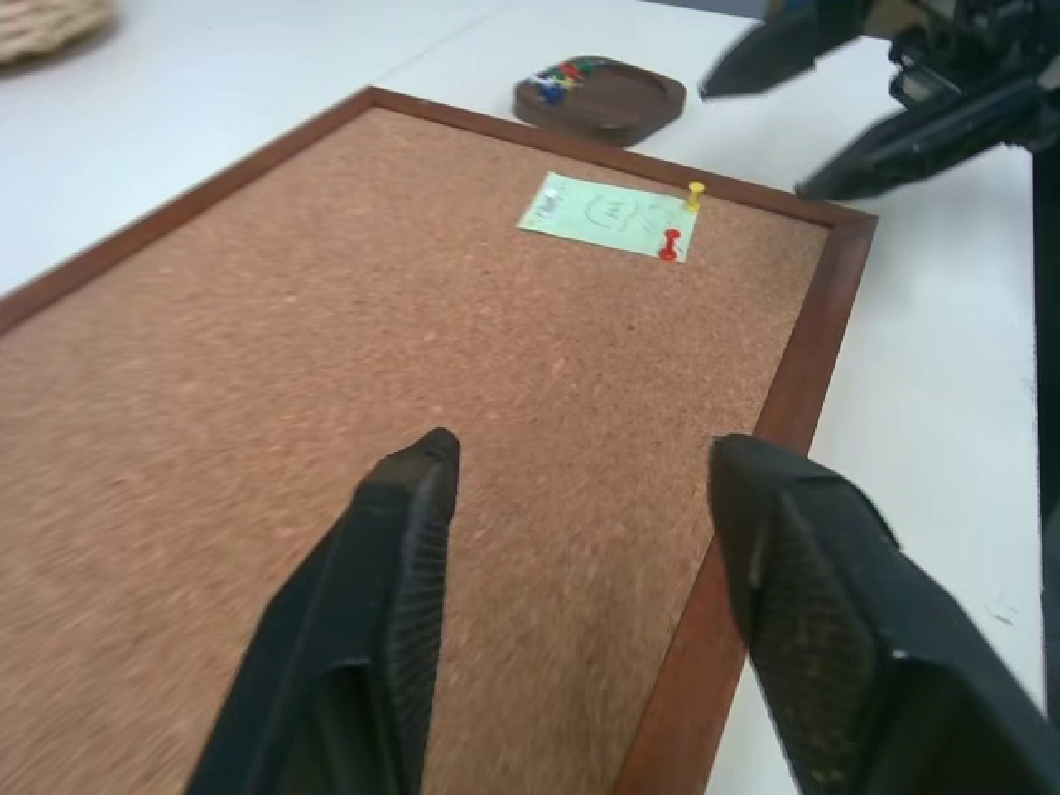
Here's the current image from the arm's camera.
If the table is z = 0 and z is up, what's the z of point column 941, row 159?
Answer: 2.1 in
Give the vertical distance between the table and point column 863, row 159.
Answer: 1.8 in
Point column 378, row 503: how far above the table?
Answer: 3.8 in
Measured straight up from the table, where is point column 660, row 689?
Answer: 0.0 in
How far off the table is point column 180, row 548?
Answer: 0.0 in
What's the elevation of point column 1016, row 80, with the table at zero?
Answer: 3.1 in
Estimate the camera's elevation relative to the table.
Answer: 6.4 in
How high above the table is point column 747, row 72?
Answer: 2.2 in
